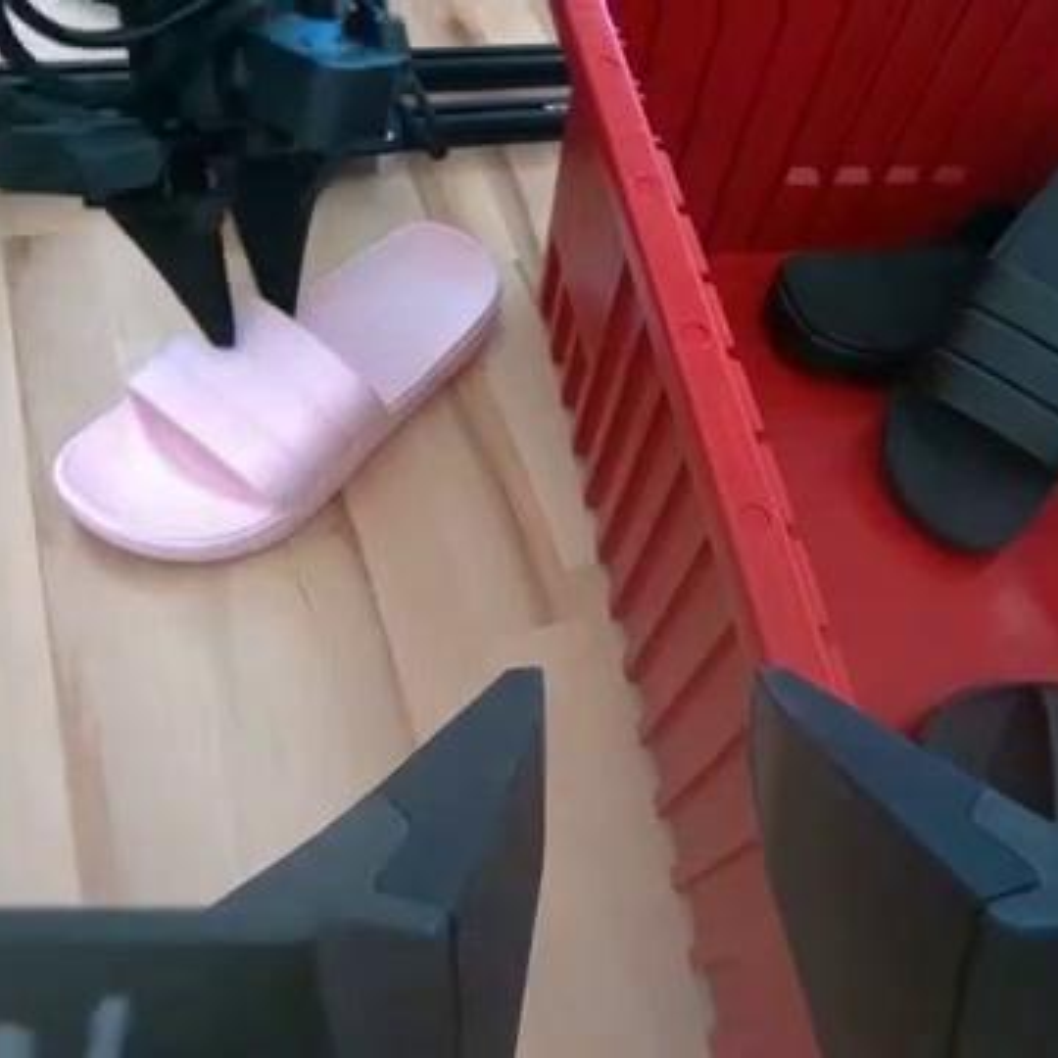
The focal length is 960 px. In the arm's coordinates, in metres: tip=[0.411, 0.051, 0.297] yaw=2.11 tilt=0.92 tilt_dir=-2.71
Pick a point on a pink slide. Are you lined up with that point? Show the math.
Pink slide: pixel (213, 459)
Where the gripper would land if lowered vertically: (486, 997)
Error right in the picture: about -0.138 m
Error up in the picture: about 0.215 m
Picture right, in the arm's axes = (cos(yaw), sin(yaw)) = (cos(2.11), sin(2.11)) = (-0.513, 0.858)
Picture up, in the arm's axes = (-sin(yaw), cos(yaw)) = (-0.858, -0.513)
Move = error right * picture right + error up * picture up = -0.138 * (-0.513, 0.858) + 0.215 * (-0.858, -0.513) = (-0.114, -0.229) m
New position = tip + move = (0.411, 0.051) + (-0.114, -0.229) = (0.297, -0.178) m
Distance to move = sqrt((-0.114)^2 + (-0.229)^2) = 0.256 m
Lined up (within 0.02 m)? 0.256 >= 0.02, so no
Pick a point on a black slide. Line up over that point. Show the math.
Black slide: pixel (1003, 407)
Where the gripper would land if lowered vertically: (486, 997)
Error right in the picture: about 0.237 m
Error up in the picture: about 0.261 m
Picture right, in the arm's axes = (cos(yaw), sin(yaw)) = (cos(2.11), sin(2.11)) = (-0.513, 0.858)
Picture up, in the arm's axes = (-sin(yaw), cos(yaw)) = (-0.858, -0.513)
Move = error right * picture right + error up * picture up = 0.237 * (-0.513, 0.858) + 0.261 * (-0.858, -0.513) = (-0.346, 0.069) m
New position = tip + move = (0.411, 0.051) + (-0.346, 0.069) = (0.065, 0.120) m
Distance to move = sqrt((-0.346)^2 + 0.069^2) = 0.353 m
Lined up already (within 0.02 m)? 0.353 >= 0.02, so no
